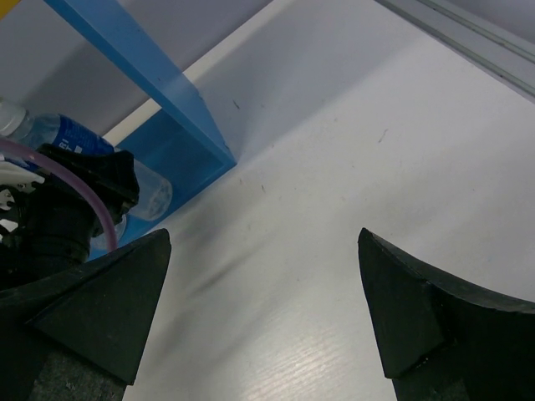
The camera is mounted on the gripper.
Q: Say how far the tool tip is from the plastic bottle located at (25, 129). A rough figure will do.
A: 0.29 metres.
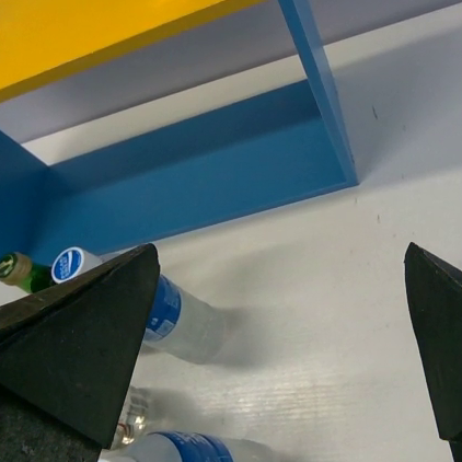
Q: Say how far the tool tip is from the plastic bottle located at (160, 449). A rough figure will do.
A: 0.19 metres.
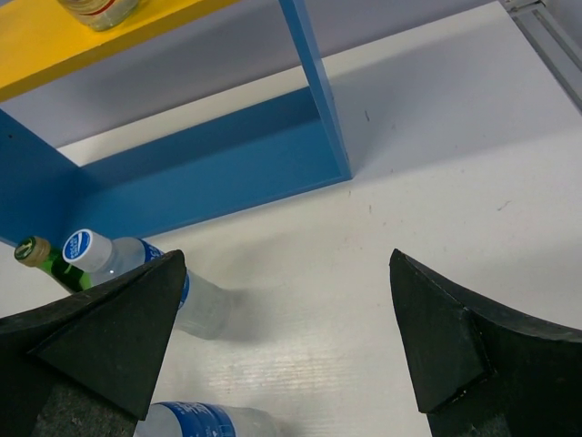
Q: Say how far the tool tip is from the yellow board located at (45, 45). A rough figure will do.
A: 0.34 metres.
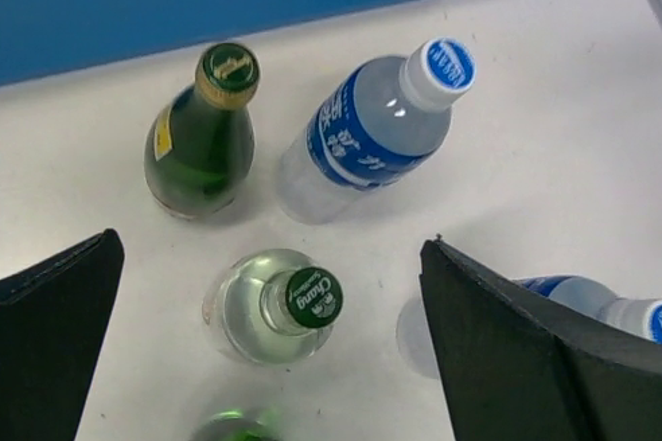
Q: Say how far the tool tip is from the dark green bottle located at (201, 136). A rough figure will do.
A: 0.13 metres.
